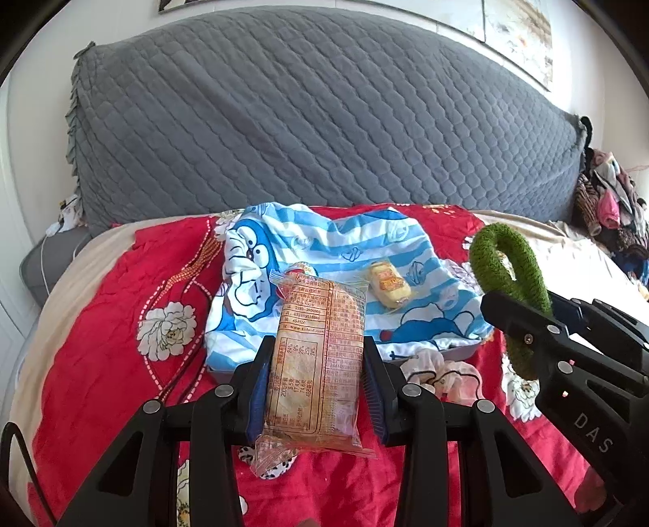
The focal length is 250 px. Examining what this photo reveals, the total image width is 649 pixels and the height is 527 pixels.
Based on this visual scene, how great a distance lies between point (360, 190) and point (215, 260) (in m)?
0.406

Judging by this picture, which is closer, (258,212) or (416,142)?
(258,212)

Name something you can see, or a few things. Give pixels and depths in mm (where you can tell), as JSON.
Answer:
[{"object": "blue striped cartoon cloth", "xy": [336, 259], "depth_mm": 391}, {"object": "clear snack packet", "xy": [316, 356]}, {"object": "pink-white scrunchie", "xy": [442, 369], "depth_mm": 201}, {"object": "small yellow snack", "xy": [389, 283], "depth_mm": 320}, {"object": "red floral bedspread", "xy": [122, 316], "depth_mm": 266}]

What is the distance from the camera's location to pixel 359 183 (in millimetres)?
601

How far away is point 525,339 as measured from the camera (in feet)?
0.281

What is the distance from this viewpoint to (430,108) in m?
0.514

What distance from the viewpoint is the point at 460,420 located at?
64 millimetres

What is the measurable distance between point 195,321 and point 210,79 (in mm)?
534

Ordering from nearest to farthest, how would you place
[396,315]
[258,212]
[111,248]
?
[396,315]
[258,212]
[111,248]

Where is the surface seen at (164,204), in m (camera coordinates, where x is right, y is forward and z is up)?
(-0.398, 0.528, 0.186)

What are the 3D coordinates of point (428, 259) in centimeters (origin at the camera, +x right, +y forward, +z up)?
(15.6, 33.9, 2.7)

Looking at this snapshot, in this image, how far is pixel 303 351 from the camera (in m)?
0.101

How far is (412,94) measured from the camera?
48.9 cm

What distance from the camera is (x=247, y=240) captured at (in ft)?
1.128

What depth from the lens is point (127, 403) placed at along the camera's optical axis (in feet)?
0.614

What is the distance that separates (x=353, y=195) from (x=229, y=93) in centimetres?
40.3

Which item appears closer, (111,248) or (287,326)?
(287,326)

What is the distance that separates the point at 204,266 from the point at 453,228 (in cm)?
48.7
